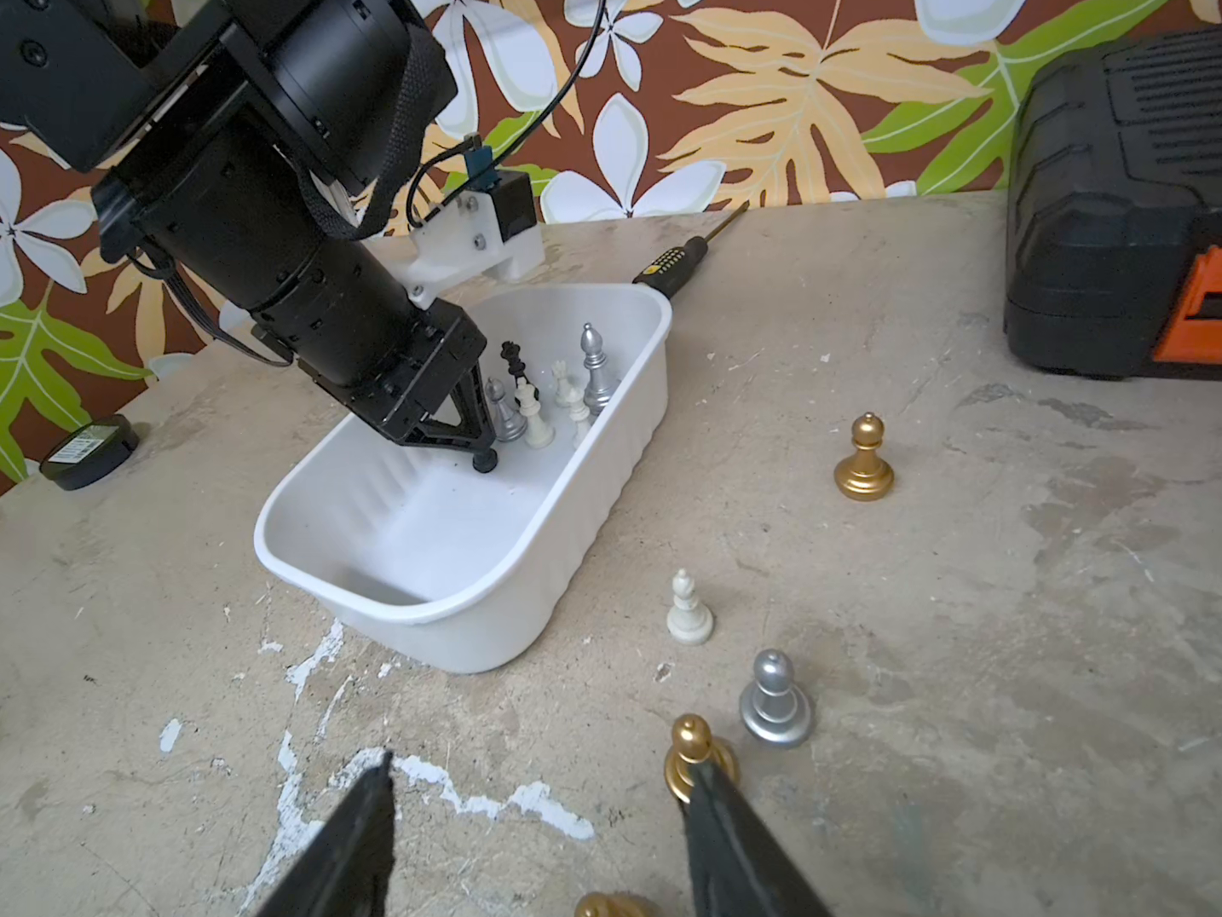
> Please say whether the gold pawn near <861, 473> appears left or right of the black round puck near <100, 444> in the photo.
right
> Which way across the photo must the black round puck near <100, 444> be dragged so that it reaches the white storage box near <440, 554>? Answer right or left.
right
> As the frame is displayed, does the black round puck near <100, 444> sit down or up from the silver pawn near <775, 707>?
up
